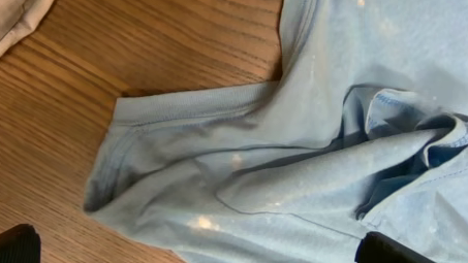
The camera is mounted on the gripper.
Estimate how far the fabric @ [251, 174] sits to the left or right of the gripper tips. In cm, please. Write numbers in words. Right three centimetres
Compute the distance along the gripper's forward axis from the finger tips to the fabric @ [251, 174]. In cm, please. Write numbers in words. Eleven centimetres
